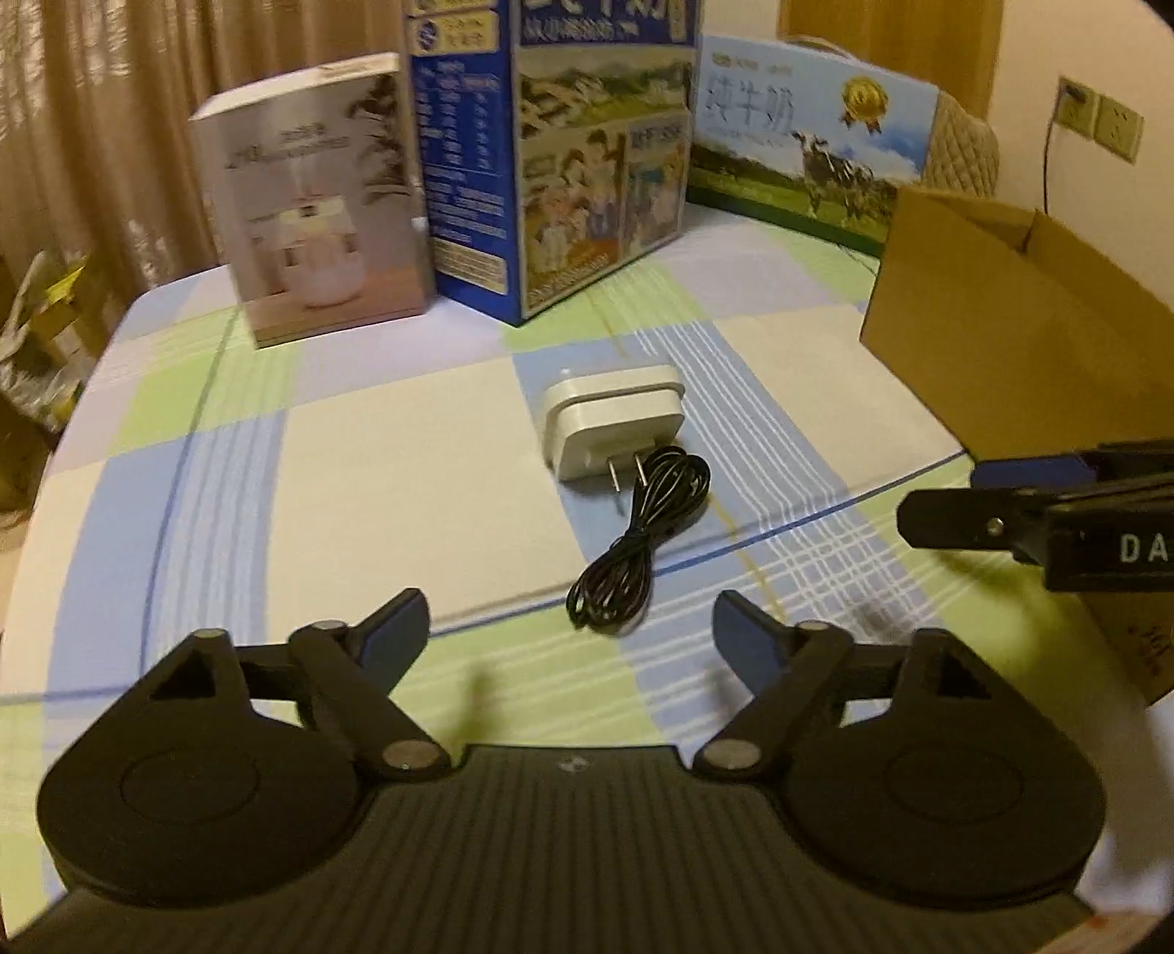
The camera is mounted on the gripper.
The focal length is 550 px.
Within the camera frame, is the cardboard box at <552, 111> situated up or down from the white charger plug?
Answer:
up
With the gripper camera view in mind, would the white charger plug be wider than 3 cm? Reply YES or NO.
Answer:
YES.
